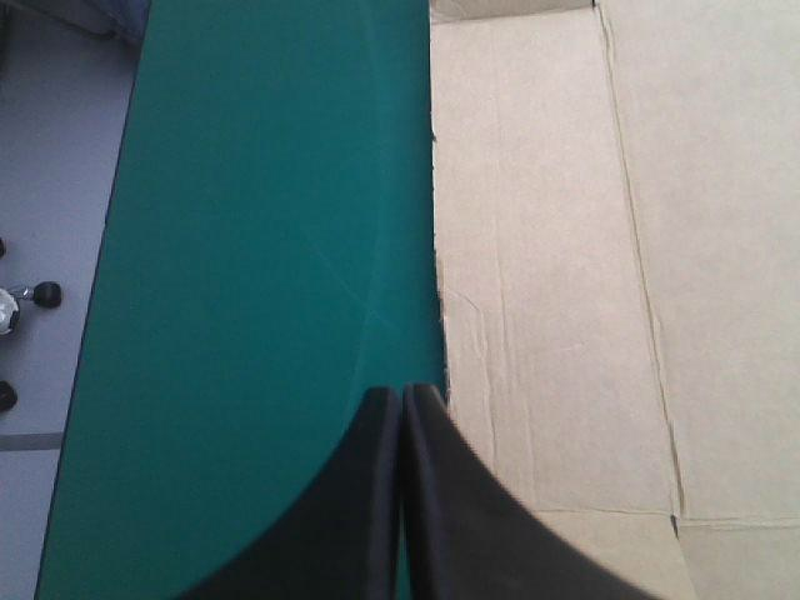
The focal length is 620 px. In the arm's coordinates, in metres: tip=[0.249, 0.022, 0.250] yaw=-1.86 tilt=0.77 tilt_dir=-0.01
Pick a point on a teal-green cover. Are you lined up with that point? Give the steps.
Teal-green cover: pixel (276, 250)
Spot straight below the gripper: (504, 473)
Offset right in the image: about -0.118 m
Offset up in the image: about 0.126 m
Image right, in the arm's axes = (cos(yaw), sin(yaw)) = (cos(-1.86), sin(-1.86)) = (-0.285, -0.958)
Image up, in the arm's axes = (-sin(yaw), cos(yaw)) = (0.958, -0.285)
Move = offset right * image right + offset up * image up = -0.118 * (-0.285, -0.958) + 0.126 * (0.958, -0.285) = (0.154, 0.077) m
Target = tip + move = (0.249, 0.022) + (0.154, 0.077) = (0.403, 0.099) m
Distance to move = sqrt(0.154^2 + 0.077^2) = 0.172 m
Lined up (within 0.02 m)? 0.172 >= 0.02, so no
